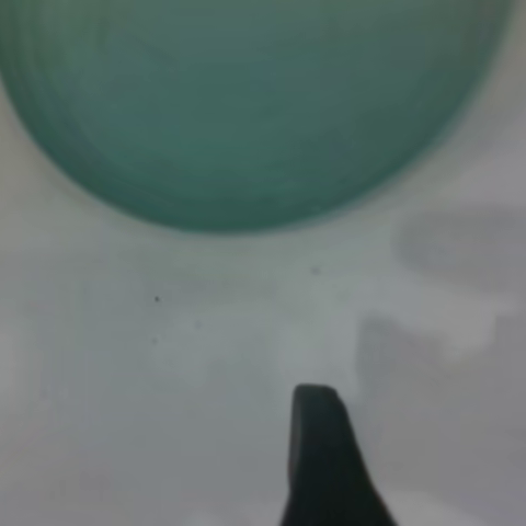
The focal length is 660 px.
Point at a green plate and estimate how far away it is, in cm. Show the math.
Location: (203, 114)
Opposite edges: (20, 115), (453, 115)
Apparent size = 453 − 20 = 433 px
Physical size ≈ 17.3 cm
Distance = focal length × physical size / apparent size = 660 × 17.3 / 433 = 26.4 cm
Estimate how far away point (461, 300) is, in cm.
24.3
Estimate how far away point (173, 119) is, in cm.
26.9
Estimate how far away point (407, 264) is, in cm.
24.9
